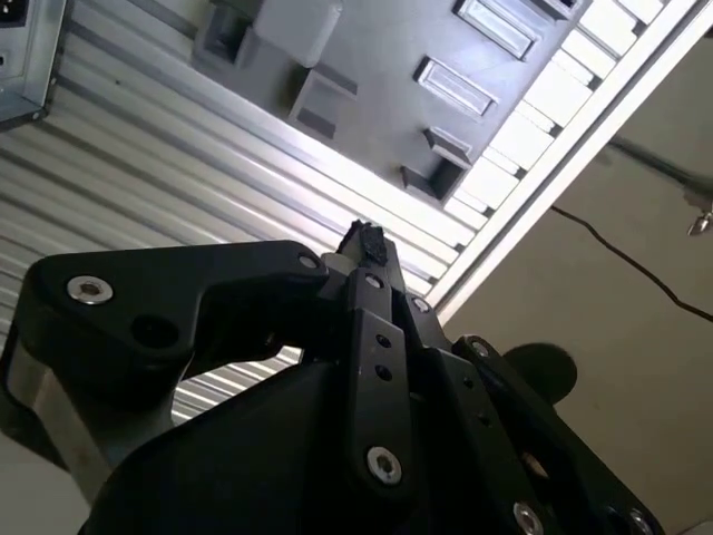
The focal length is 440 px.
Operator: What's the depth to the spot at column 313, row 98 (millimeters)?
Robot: 316 millimeters
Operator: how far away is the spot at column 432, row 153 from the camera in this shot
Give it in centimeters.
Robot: 33.6 centimeters
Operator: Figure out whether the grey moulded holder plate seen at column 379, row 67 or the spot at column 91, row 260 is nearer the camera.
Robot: the spot at column 91, row 260
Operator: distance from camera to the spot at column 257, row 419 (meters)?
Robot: 0.068 meters
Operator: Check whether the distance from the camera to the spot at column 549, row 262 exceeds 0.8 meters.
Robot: yes
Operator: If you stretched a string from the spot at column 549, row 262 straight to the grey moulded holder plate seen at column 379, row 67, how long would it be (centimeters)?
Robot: 116.9 centimeters
